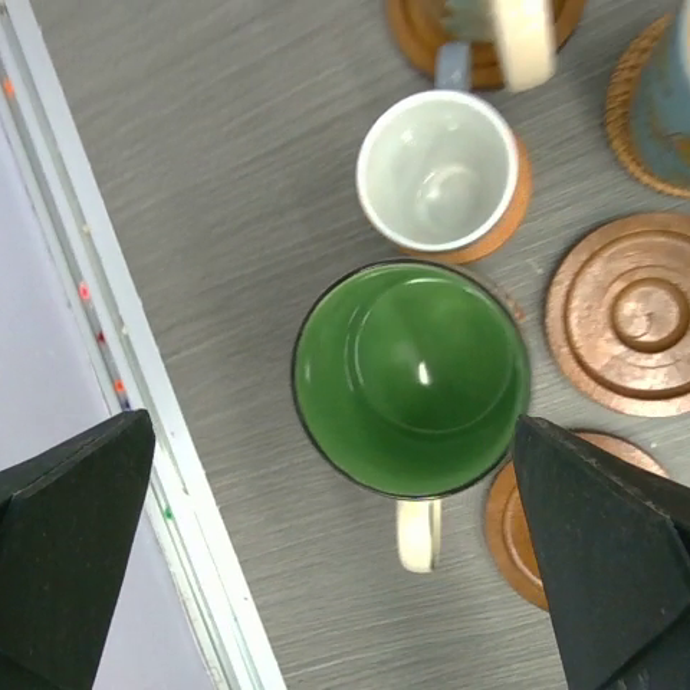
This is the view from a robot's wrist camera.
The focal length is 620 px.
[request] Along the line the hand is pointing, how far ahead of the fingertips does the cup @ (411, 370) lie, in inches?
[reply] 5.5 inches
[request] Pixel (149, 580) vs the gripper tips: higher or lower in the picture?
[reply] Lower
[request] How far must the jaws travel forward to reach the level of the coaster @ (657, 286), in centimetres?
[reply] 15.4 centimetres
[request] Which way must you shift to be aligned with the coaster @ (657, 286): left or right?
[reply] Right
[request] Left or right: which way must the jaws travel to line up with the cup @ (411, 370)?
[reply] Right
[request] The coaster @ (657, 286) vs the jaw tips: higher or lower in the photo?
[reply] Higher
